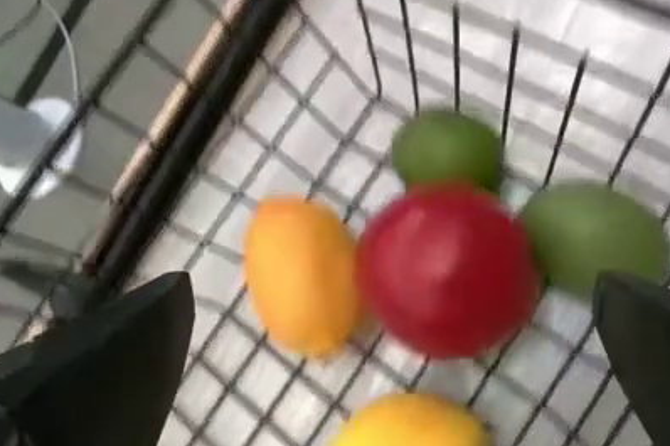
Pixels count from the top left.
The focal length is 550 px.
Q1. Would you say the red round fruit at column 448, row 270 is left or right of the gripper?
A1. Looks like right.

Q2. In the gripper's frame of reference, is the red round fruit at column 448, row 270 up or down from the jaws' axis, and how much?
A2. Move the gripper 36 mm down.

